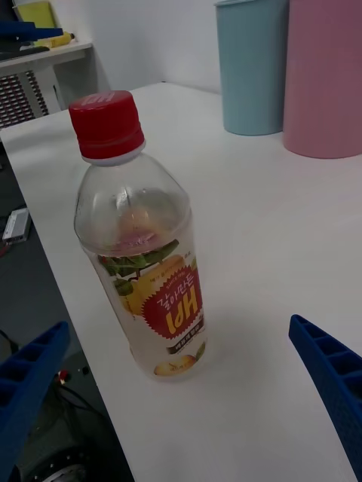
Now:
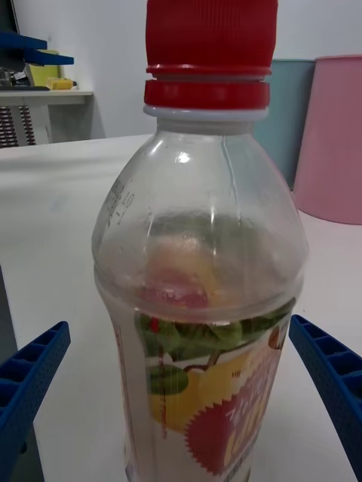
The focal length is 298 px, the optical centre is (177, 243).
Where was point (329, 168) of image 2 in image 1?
[309, 107]
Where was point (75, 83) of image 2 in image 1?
[73, 36]
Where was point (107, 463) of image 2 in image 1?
[121, 349]
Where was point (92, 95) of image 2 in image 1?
[91, 47]
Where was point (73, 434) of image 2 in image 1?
[100, 336]
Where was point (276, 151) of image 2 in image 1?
[263, 93]
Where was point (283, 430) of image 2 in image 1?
[237, 324]
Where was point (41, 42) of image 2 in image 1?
[29, 23]
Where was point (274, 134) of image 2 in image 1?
[259, 77]
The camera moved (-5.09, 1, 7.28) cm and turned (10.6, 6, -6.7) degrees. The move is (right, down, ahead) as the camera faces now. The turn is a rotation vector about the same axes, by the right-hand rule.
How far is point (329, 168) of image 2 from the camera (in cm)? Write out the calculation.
In image 1: (309, 107)
Lens distortion: small
Without the rotation = (309, 107) rotated by (-10.6, -6, 6.7) degrees = (277, 186)
Shift in x = 277 - 329 = -52 px
Pixels from centre = 277 - 177 = 100 px
Depth = (focal length × move right - pixels from centre × move ahead) / shift = (298 × (-5.09) - 100 × 7.28) / (-52) = (-1516.82 - 728) / (-52) = -2244.82 / (-52) = 43.2 cm
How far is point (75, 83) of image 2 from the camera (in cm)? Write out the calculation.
In image 1: (73, 36)
Lens distortion: too large to triangulate
Estimated depth ≈ 181.4 cm
